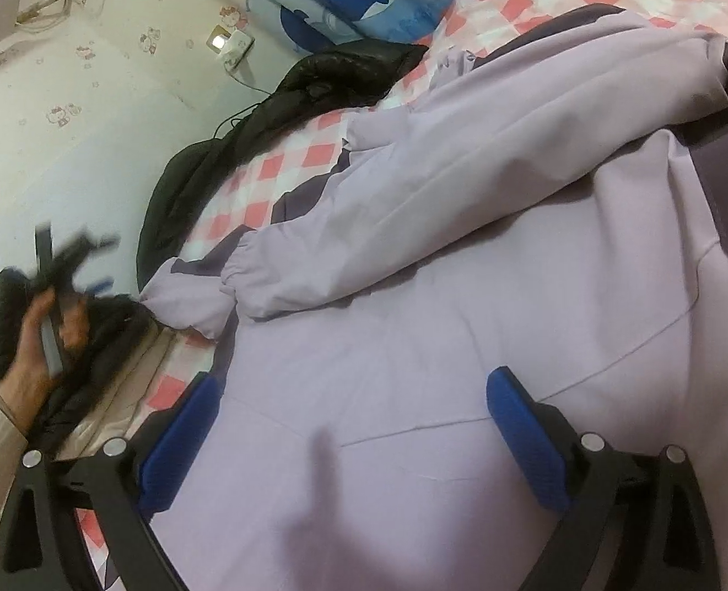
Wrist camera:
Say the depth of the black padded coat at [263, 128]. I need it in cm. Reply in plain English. The distance between the lens and the black padded coat at [263, 128] is 62.7 centimetres.
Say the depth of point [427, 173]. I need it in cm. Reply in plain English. The distance between the lens and point [427, 173] is 16.6 centimetres.
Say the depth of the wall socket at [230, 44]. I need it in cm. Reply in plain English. The distance between the lens and the wall socket at [230, 44] is 76.3 centimetres.
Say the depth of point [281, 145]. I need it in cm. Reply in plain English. The distance between the lens and point [281, 145] is 61.4 centimetres.
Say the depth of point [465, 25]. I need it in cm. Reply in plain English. The distance between the lens and point [465, 25] is 41.7 centimetres.
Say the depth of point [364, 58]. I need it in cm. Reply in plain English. The distance between the lens and point [364, 58] is 56.9 centimetres.
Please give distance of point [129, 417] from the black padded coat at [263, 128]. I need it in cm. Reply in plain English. The vector from point [129, 417] to the black padded coat at [263, 128] has a length of 59.4 centimetres.
